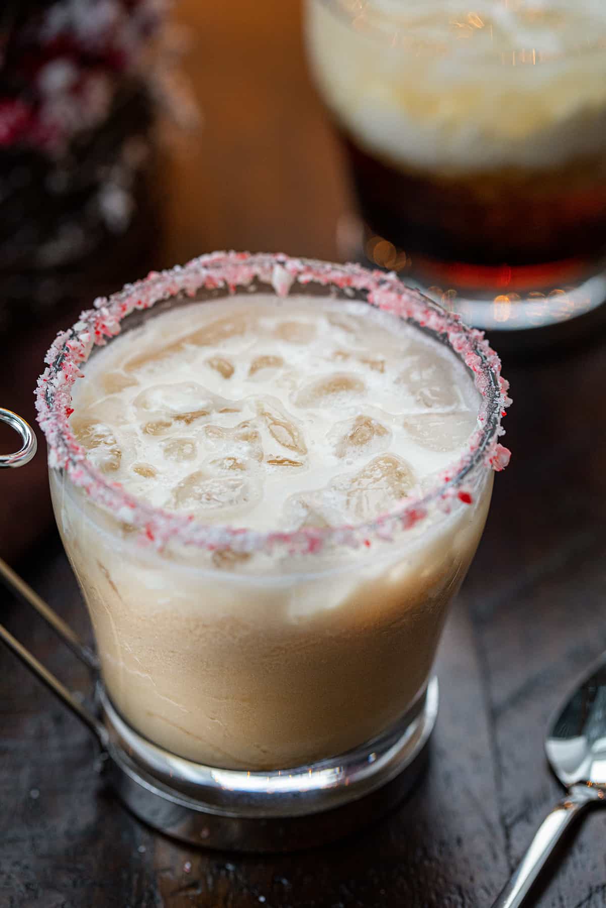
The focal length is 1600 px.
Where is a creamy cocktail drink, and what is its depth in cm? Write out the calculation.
Location: (292, 499)
Edges: (234, 764), (306, 267)
Size in pixels = sqrt((306 - 234)^2 + (764 - 267)^2) = 502 px
True size: about 9.3 cm
Distance from the camera = focal length * true size / size in pixels = 1600 * 9.3 / 502 = 29.6 cm
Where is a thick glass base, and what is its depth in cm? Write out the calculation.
Location: (266, 793)
Edges: (119, 795), (416, 779)
Size in pixels = sqrt((416 - 119)^2 + (795 - 779)^2) = 297 px
True size: about 5.9 cm
Distance from the camera = focal length * true size / size in pixels = 1600 * 5.9 / 297 = 31.8 cm
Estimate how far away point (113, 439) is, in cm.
29.7
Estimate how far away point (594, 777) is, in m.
0.326
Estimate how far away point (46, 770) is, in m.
0.328
